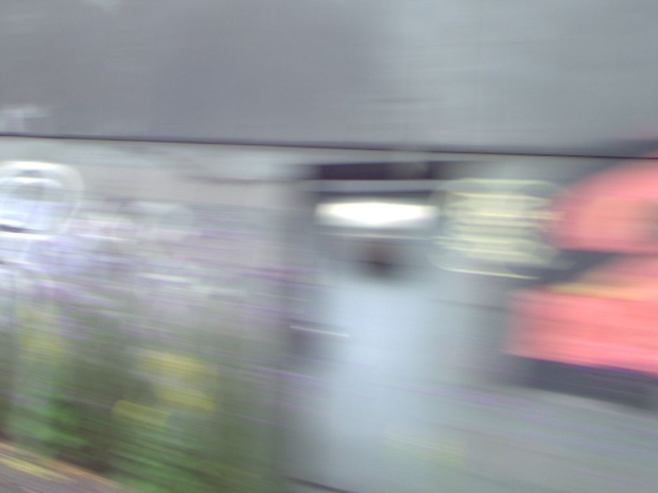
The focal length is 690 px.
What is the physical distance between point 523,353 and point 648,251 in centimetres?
73

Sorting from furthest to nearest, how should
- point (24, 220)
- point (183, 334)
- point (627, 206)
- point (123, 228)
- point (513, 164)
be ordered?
point (24, 220) → point (123, 228) → point (183, 334) → point (513, 164) → point (627, 206)

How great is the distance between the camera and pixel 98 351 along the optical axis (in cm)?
453

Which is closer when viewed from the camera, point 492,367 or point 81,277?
point 492,367

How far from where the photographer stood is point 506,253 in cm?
377

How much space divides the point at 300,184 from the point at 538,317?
5.32ft

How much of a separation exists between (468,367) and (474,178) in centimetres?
99

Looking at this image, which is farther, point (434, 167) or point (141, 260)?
point (141, 260)

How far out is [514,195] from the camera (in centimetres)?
382

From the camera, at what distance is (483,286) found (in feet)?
12.4

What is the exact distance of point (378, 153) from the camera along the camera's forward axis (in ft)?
13.6

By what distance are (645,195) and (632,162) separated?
162mm

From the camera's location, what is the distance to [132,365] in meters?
4.43

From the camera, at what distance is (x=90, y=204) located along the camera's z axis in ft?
16.3

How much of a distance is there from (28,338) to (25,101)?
1.85 m

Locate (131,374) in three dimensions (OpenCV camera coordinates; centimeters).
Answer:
(-131, 81, 441)

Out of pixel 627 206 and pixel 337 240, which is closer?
pixel 627 206

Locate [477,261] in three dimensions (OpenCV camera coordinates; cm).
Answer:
(77, 8, 380)

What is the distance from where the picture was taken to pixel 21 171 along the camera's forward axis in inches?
210

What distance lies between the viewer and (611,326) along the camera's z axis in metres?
3.49

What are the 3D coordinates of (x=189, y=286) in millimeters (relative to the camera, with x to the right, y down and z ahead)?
(-913, 252, 4413)

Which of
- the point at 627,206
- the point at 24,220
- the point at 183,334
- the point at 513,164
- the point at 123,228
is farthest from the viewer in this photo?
the point at 24,220

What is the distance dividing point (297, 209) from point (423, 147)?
860mm
